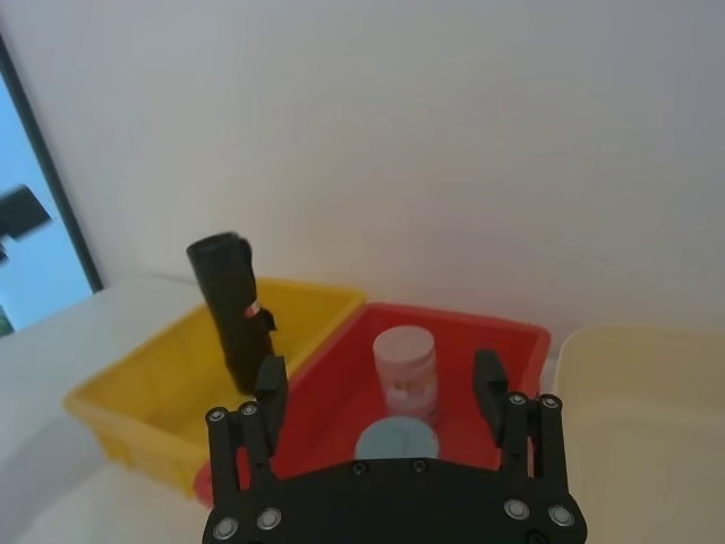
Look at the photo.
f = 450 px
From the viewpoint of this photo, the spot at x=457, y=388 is 0.412 metres away.
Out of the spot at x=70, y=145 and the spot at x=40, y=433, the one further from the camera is the spot at x=70, y=145.
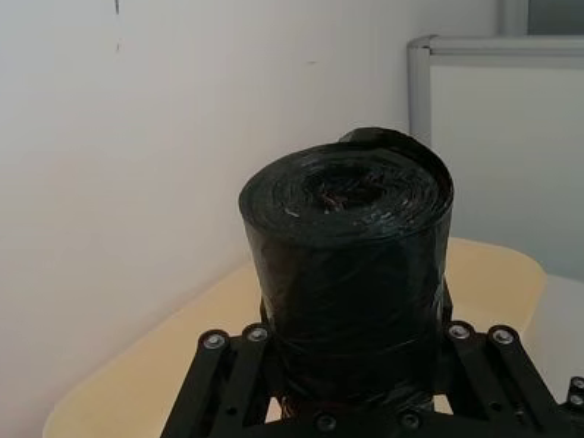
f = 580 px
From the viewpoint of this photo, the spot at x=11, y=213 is 0.403 metres away.
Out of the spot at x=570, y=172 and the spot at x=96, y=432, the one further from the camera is the spot at x=570, y=172.
